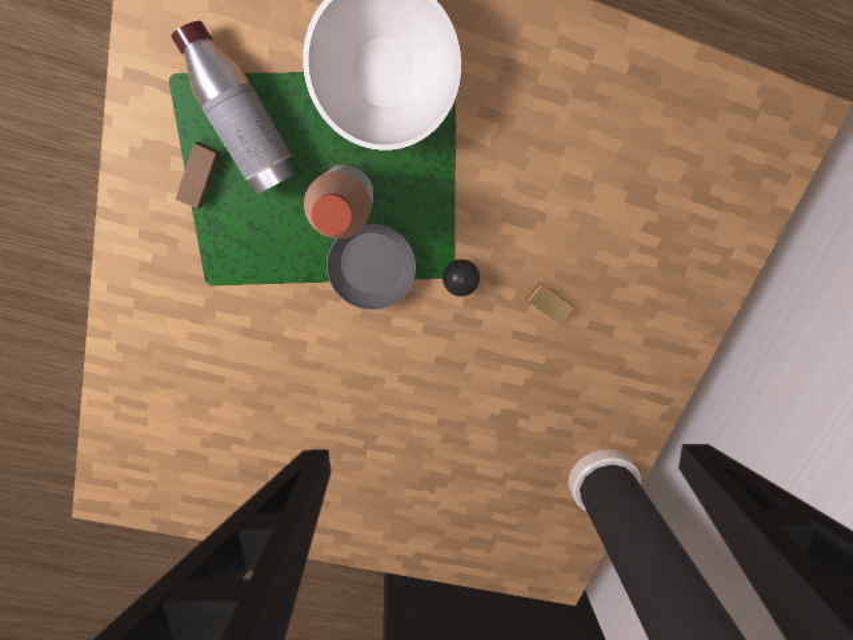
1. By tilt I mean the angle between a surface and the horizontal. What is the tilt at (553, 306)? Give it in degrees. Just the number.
1
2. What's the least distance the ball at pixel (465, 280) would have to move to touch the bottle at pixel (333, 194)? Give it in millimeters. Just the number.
99
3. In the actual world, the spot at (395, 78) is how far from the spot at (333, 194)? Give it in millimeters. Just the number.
164
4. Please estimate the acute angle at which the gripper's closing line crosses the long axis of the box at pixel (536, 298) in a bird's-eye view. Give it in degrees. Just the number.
38
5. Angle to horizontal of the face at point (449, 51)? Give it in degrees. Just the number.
71
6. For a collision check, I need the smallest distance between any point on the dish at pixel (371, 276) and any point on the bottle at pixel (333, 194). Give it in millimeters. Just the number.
5
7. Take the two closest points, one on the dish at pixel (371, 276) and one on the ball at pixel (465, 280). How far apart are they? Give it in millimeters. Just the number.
29
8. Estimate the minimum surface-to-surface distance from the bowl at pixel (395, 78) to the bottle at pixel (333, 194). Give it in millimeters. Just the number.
23
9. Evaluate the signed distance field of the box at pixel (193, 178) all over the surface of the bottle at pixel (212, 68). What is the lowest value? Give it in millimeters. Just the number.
15
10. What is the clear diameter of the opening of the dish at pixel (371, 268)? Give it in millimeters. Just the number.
90
